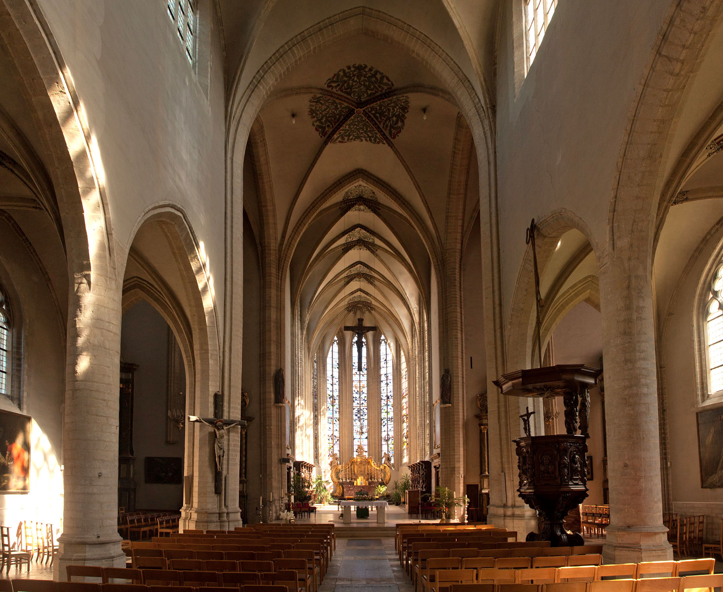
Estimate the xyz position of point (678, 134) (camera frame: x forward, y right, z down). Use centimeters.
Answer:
(1066, 462, -235)

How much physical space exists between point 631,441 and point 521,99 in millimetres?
7384

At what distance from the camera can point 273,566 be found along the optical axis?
7.57m

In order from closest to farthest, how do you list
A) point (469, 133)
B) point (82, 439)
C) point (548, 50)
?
1. point (82, 439)
2. point (548, 50)
3. point (469, 133)

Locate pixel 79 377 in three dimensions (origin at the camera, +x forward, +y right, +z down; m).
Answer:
(8.84, -3.41, 0.99)

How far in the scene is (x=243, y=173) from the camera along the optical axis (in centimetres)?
2114

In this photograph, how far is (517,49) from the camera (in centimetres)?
1420

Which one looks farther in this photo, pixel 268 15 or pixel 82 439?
pixel 268 15

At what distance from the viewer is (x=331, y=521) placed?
23.5m

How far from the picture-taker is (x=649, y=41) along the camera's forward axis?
26.9ft

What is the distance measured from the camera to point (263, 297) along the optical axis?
2417cm

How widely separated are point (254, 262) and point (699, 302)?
44.8ft

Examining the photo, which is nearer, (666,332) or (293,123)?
(666,332)

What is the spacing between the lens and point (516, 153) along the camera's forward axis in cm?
1430

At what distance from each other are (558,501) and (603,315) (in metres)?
2.58

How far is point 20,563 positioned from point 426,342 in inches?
781

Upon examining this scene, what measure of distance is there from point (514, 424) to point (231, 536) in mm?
6155

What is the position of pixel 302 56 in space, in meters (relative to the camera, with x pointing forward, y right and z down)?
(17.50, -1.42, -5.73)

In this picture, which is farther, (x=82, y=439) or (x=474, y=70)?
(x=474, y=70)

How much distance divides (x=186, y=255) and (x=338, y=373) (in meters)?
31.0

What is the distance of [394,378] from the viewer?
1694 inches

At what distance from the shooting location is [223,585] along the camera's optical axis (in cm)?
660

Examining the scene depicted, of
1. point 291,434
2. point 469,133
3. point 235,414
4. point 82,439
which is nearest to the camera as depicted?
point 82,439
